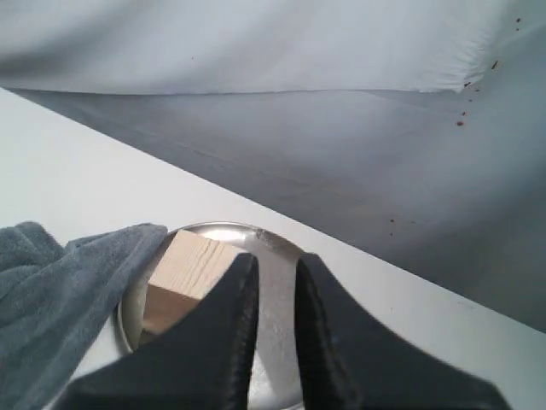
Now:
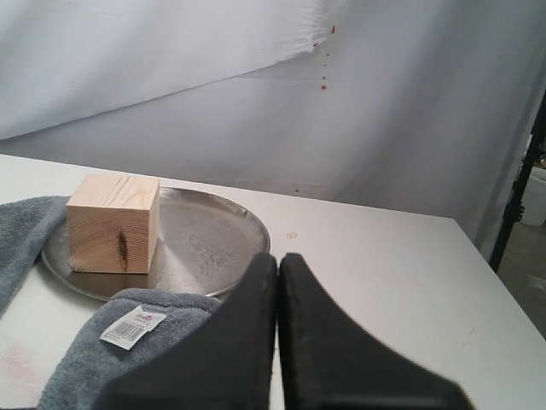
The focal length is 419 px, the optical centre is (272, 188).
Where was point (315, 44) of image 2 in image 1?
[466, 84]
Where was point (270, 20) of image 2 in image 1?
[419, 40]
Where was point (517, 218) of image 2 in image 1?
out of view
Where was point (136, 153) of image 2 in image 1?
[238, 139]
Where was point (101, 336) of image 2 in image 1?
out of view
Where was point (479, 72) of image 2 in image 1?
out of view
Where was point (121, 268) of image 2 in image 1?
hidden
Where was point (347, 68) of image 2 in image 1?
[495, 112]
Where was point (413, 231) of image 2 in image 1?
[515, 355]
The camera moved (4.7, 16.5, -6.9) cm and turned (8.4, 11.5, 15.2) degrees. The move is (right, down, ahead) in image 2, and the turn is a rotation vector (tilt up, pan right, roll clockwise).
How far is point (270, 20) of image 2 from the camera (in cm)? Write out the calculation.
In image 1: (419, 40)
Lens distortion: small
Corrected for the turn = (419, 40) rotated by (-8.4, -11.5, -15.2) degrees = (294, 90)
Disparity in y = 90 - 20 = 70 px
Pixels from centre = 90 - 188 = -98 px
Depth = (focal length * move down - pixels from centre * move ahead) / disparity = (419 * 16.5 - (-98) * (-6.9)) / 70 = (6913.5 - 676.2) / 70 = 6237.3 / 70 = 89.1 cm
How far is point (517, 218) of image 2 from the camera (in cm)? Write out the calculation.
In image 1: out of view, so can't triangulate
Depth by eye: about 103.3 cm
